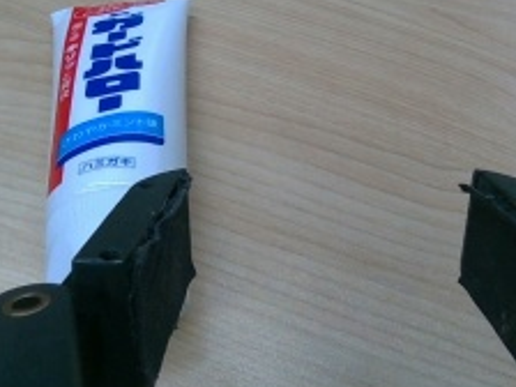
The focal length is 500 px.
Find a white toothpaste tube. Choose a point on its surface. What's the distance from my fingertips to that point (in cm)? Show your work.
Where the fingertips would meet: pixel (324, 201), depth ≈ 11.2 cm
White toothpaste tube: pixel (120, 86), depth ≈ 16.2 cm
Forward = object depth − fingertip depth = 16.2 − 11.2 = 5.0 cm
Right of the fingertips ≈ -6.2 cm
Down from the fingertips ≈ -3.4 cm
Total distance = √(forward² + right² + down²) = √(5.0² + (-6.2)² + (-3.4)²) = 8.7 cm
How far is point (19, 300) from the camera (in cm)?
6.5
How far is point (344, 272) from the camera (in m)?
0.160
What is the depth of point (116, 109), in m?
0.152
